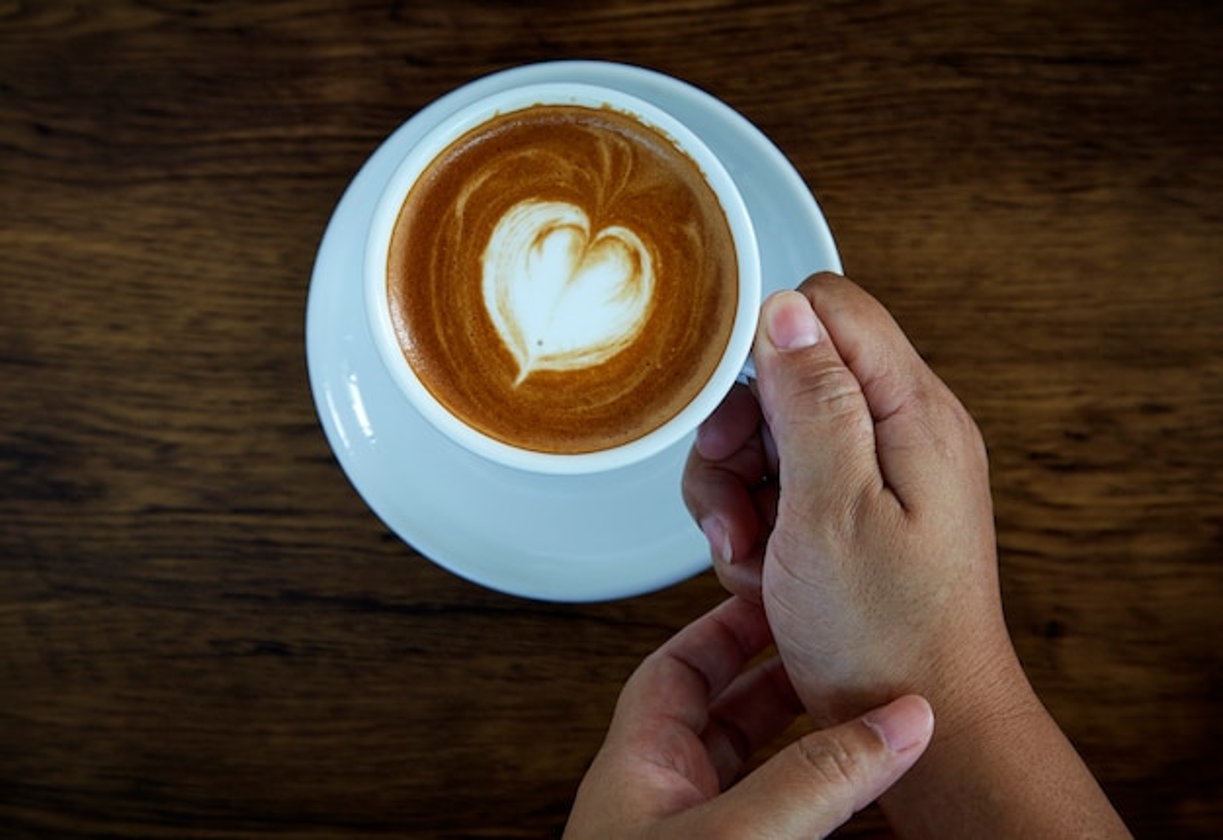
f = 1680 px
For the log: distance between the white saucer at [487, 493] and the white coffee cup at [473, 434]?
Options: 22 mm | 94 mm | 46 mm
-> 46 mm
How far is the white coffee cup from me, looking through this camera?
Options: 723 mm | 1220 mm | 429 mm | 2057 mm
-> 429 mm
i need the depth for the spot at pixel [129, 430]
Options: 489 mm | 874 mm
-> 489 mm
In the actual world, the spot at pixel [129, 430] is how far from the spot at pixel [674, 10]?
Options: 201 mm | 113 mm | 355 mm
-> 201 mm
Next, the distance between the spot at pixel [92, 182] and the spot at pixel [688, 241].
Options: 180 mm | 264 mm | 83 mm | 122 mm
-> 180 mm
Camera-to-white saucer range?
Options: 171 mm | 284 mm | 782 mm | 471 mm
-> 471 mm
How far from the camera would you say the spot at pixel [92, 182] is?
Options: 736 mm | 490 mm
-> 490 mm
